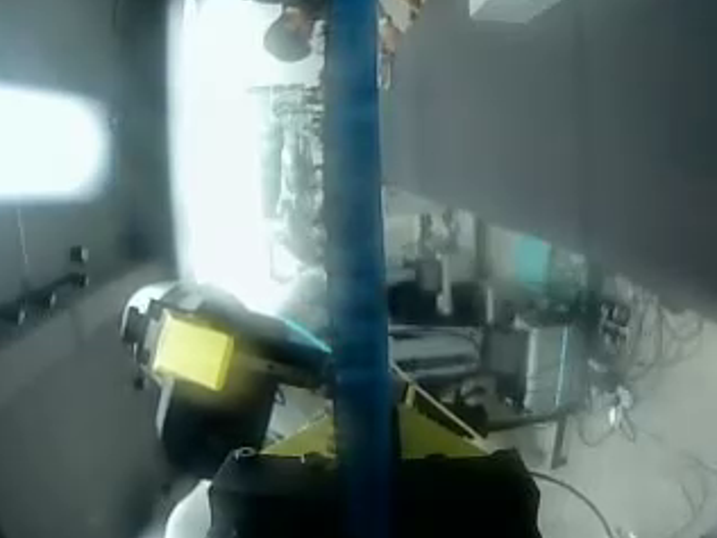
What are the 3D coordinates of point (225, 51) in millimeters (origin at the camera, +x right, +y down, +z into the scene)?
(-1353, -2147, 4304)

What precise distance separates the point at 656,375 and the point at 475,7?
4.673ft

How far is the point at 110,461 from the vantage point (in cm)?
371.5

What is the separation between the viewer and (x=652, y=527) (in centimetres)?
138.8

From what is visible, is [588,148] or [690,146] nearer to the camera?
[690,146]

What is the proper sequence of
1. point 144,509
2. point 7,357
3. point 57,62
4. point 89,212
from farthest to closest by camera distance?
point 144,509 → point 89,212 → point 57,62 → point 7,357

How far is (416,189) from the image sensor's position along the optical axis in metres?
1.87

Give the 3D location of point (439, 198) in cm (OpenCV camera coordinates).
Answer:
(25.5, -22.3, 150.0)

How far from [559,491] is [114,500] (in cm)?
378.4

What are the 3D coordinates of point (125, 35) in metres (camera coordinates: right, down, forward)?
(-2.417, -2.326, 4.054)

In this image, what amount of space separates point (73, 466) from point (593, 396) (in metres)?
3.73

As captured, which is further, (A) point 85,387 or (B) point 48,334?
(A) point 85,387

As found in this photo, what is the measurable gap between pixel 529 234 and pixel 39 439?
11.688 ft

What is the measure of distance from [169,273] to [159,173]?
39.90 inches

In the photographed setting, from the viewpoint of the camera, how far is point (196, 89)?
14.283 feet

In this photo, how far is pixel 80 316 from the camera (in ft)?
11.33

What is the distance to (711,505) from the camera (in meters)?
1.08

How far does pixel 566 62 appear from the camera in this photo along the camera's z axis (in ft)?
1.96

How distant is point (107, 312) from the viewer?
3.86m

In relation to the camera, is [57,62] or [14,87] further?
[57,62]

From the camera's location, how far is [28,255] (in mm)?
2929

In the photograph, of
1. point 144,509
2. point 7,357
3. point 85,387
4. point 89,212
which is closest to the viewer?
point 7,357

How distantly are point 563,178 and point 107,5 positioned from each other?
4.55 m
